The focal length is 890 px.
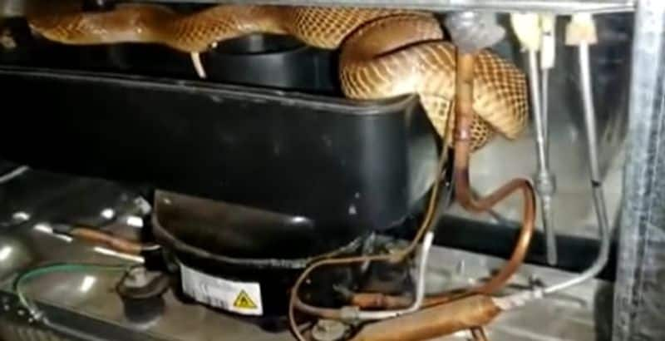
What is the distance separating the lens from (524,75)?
712 millimetres

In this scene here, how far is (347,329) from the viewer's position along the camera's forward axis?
76 centimetres

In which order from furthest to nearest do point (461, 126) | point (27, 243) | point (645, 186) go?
1. point (27, 243)
2. point (461, 126)
3. point (645, 186)

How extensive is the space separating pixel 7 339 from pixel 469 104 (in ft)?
1.81

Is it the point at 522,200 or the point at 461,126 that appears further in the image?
the point at 522,200

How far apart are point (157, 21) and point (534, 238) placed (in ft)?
1.39

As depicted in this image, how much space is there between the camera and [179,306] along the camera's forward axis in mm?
852

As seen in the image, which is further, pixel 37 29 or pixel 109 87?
pixel 37 29

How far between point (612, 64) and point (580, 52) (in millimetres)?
217

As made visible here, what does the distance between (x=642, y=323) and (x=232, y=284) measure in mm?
350

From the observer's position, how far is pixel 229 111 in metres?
0.66

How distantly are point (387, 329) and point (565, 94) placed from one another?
29 centimetres

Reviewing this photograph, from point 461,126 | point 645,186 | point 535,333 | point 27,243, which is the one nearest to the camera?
point 645,186

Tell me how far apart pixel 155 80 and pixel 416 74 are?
208 millimetres

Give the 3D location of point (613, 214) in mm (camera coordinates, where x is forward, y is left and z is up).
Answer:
(803, -255, -40)

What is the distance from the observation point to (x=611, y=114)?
2.63 feet

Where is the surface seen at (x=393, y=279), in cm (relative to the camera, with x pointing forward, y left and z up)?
(83, -6, -10)

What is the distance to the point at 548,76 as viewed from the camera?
77 centimetres

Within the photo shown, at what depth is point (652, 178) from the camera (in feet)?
1.74

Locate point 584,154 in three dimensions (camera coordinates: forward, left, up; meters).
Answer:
(0.84, -0.24, 0.02)

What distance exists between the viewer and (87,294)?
0.91 meters

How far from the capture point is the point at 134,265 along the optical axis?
0.93 m
